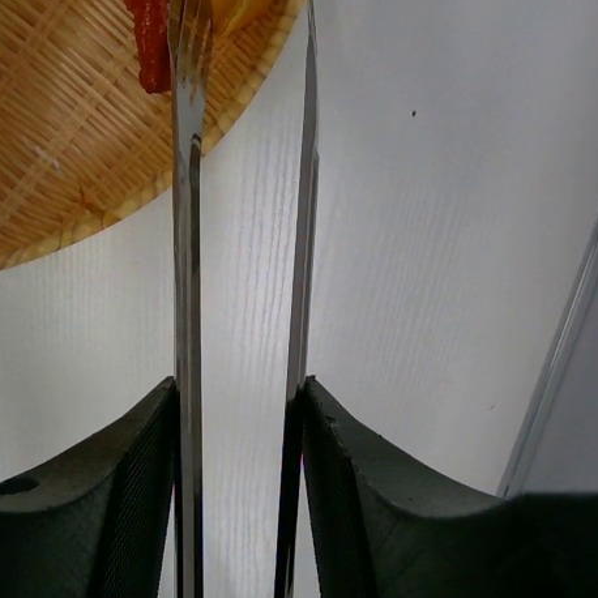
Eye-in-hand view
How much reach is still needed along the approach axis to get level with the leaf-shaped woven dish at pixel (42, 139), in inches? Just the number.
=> 5.3
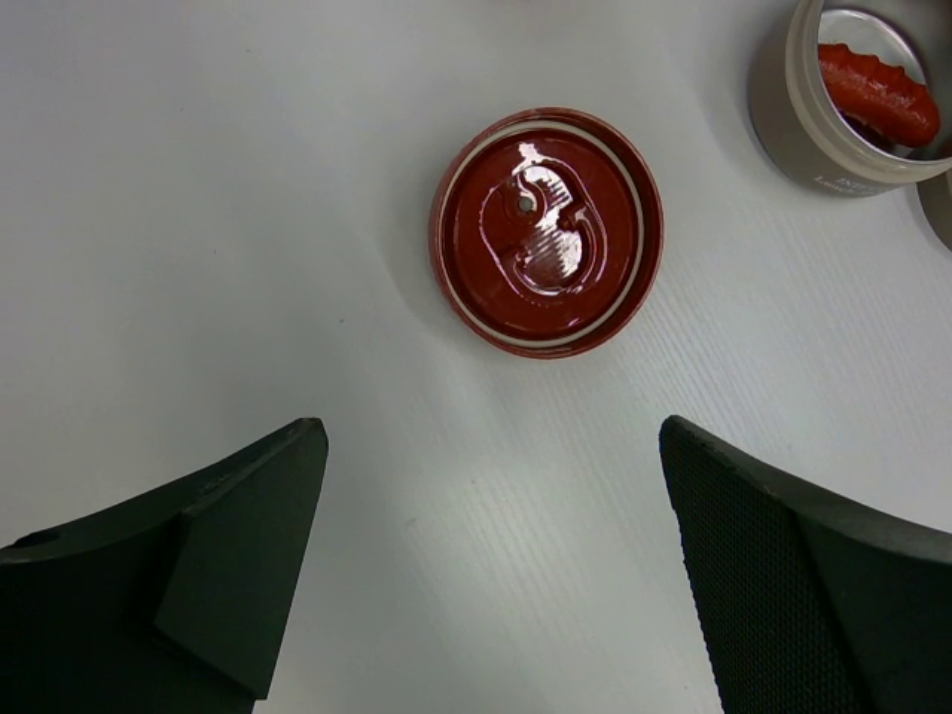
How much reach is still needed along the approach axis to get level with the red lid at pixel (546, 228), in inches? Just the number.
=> 5.9
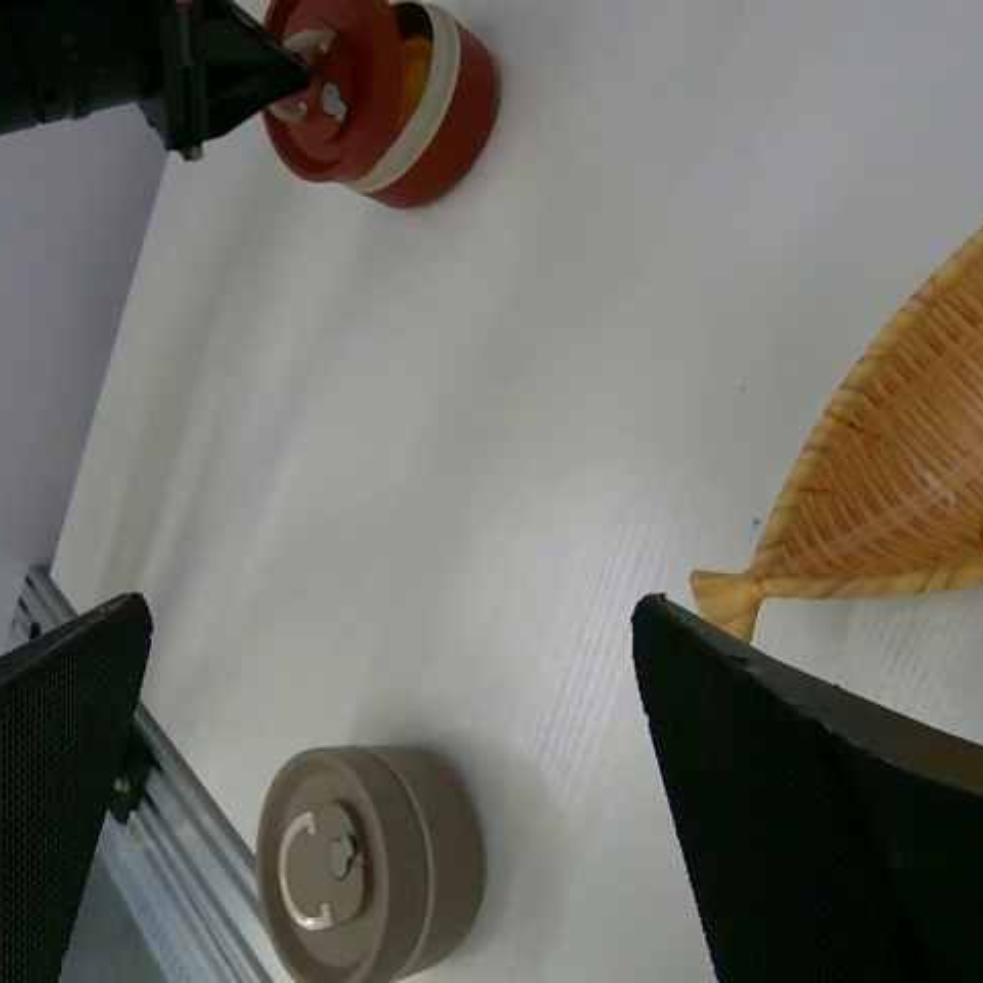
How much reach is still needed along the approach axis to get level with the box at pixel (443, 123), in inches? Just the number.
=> 15.0
